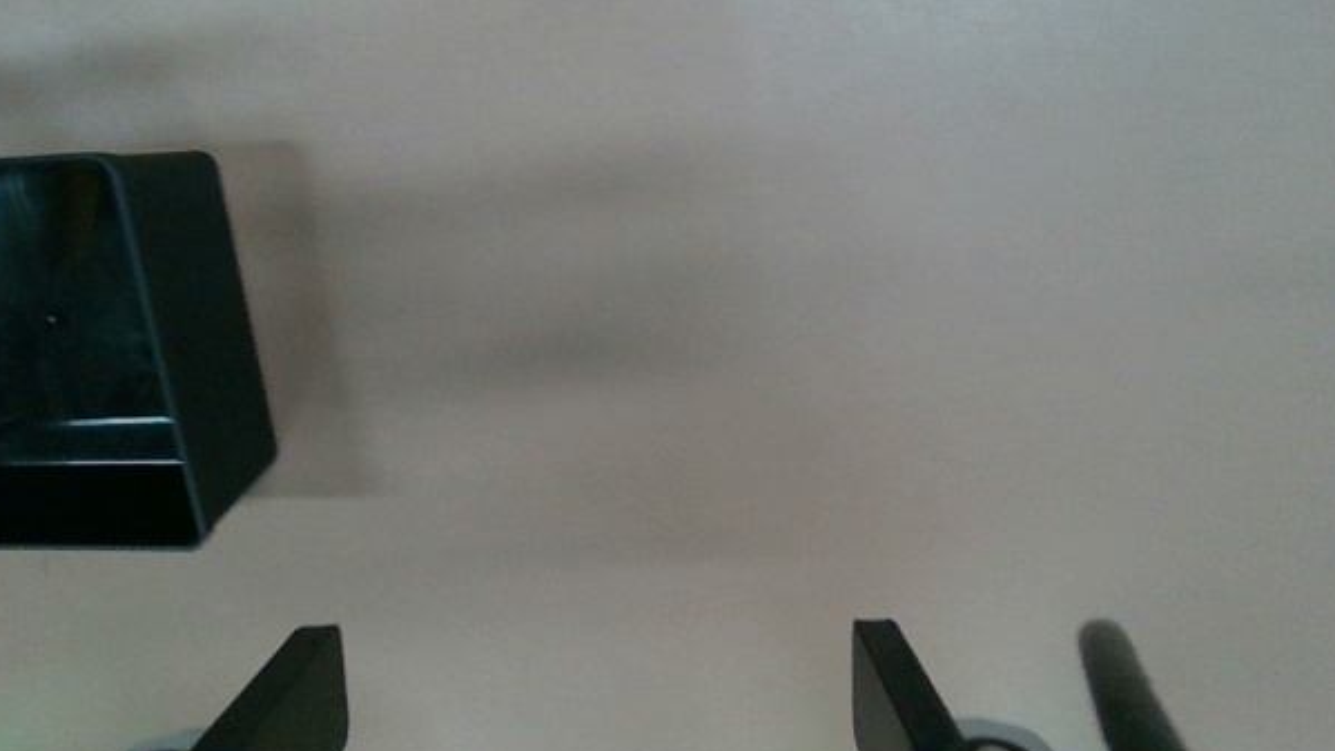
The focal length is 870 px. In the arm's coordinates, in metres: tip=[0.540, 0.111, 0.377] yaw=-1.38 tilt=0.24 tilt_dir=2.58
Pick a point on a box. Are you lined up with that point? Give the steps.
Box: at (183, 319)
Where the gripper would land: (733, 242)
Gap right in the picture ≈ -0.316 m
Gap up in the picture ≈ -0.036 m
Picture right, in the arm's axes = (cos(yaw), sin(yaw)) = (cos(-1.38), sin(-1.38)) = (0.190, -0.982)
Picture up, in the arm's axes = (-sin(yaw), cos(yaw)) = (0.982, 0.190)
Move = gap right × picture right + gap up × picture up = -0.316 × (0.190, -0.982) + (-0.036) × (0.982, 0.190) = (-0.095, 0.303) m
Goal = tip + move = (0.540, 0.111) + (-0.095, 0.303) = (0.445, 0.414) m
Length of the move = √((-0.095)² + 0.303²) = 0.318 m
Lined up (within 0.02 m)? 0.318 ≥ 0.02, so no
